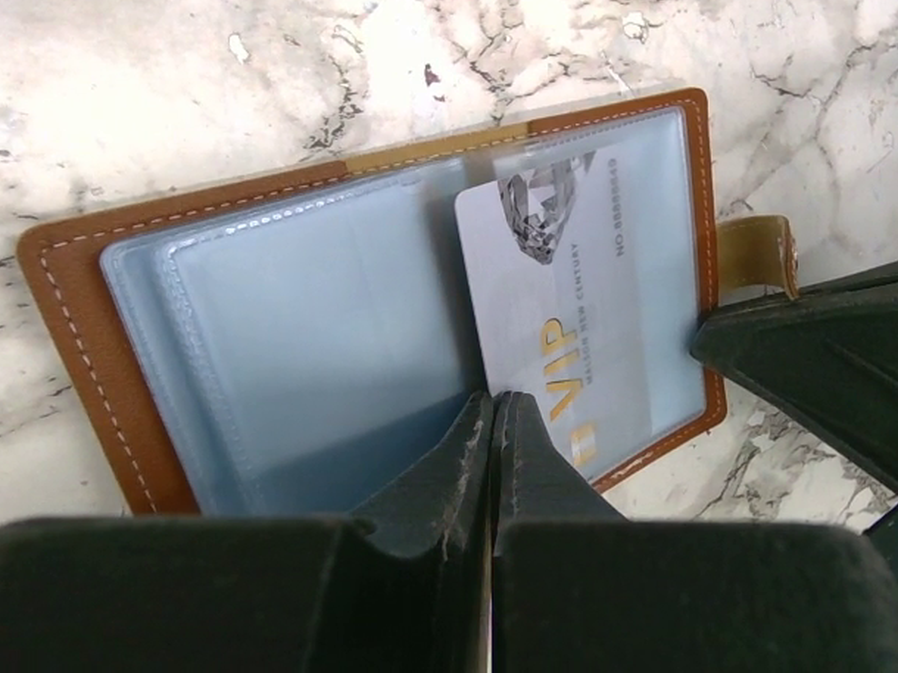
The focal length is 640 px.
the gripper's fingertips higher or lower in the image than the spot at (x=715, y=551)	higher
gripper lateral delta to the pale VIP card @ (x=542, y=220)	10mm to the right
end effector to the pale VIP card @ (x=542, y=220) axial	31mm
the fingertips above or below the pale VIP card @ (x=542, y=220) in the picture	below
